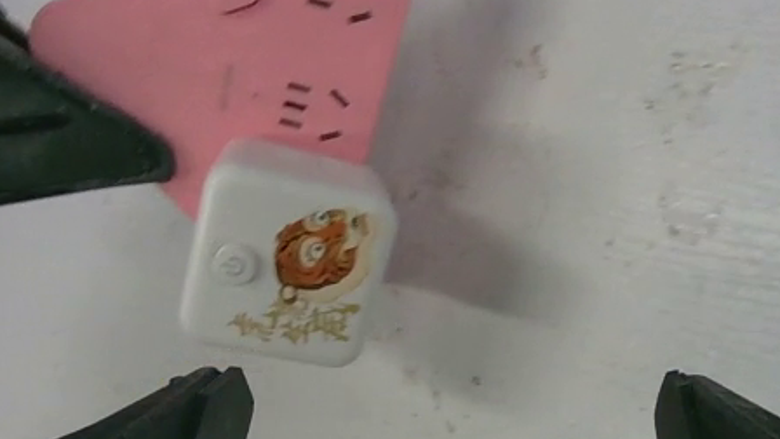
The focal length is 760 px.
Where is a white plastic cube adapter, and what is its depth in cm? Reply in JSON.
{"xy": [298, 220], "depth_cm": 21.2}
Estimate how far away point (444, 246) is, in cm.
31.7
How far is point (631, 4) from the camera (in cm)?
27.8
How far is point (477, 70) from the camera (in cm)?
31.6
